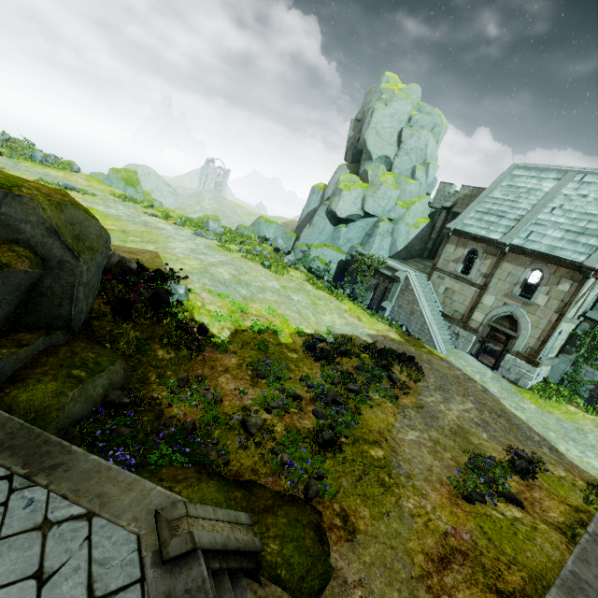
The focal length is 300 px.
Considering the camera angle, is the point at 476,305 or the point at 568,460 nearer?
the point at 568,460

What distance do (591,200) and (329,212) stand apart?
17630 millimetres

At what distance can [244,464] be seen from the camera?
711 cm

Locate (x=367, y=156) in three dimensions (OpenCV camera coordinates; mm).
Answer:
(6654, -13805, 28969)

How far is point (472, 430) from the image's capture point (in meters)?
11.9

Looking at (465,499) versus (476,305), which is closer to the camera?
(465,499)

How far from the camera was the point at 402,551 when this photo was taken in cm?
636

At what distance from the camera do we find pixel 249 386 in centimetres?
991

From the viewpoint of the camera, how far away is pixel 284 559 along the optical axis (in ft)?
17.6

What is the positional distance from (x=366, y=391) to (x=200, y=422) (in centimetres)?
663

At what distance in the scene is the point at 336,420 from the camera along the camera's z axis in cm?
956

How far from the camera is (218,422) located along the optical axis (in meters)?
7.96

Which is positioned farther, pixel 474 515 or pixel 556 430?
pixel 556 430

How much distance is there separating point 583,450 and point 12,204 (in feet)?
71.3

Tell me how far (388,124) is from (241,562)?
32782mm

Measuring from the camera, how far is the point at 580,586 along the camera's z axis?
5648 millimetres

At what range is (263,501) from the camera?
6.27m

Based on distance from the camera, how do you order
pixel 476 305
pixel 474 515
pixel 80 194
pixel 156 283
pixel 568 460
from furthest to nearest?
pixel 80 194 > pixel 476 305 > pixel 568 460 > pixel 156 283 > pixel 474 515

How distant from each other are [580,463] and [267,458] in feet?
43.7

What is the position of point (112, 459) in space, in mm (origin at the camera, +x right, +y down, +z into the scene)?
(-3901, 3354, 6258)

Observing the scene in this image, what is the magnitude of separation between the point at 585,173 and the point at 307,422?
23748 millimetres

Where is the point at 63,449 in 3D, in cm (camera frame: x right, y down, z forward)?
(-393, 251, 498)

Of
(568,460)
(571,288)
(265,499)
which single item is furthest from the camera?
(571,288)
